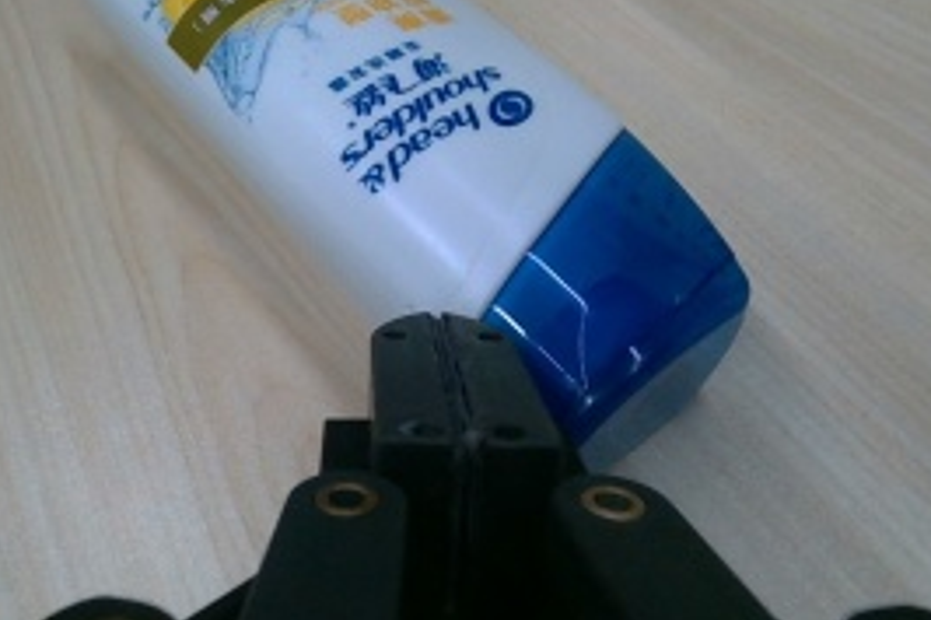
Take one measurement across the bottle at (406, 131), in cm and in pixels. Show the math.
Real span ≈ 5.3 cm
Edges: (298, 240), (506, 32)
Span in the image = √((506 − 298)² + (240 − 32)²) = 294 px
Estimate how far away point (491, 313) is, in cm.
11.0
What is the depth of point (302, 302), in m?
0.152
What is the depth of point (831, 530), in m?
0.114
